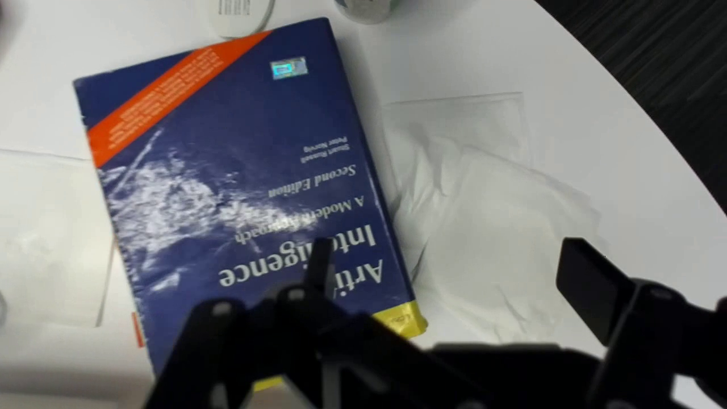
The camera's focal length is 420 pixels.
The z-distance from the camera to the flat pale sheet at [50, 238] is 317 mm.
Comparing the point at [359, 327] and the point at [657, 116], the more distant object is the point at [657, 116].
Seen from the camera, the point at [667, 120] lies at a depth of 1202 mm.
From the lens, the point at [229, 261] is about 287 mm away.
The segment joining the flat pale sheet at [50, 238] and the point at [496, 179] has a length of 355 mm.
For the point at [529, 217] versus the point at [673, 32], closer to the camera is the point at [529, 217].
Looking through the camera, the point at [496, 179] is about 354 mm away.
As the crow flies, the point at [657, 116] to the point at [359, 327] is 1414 mm.
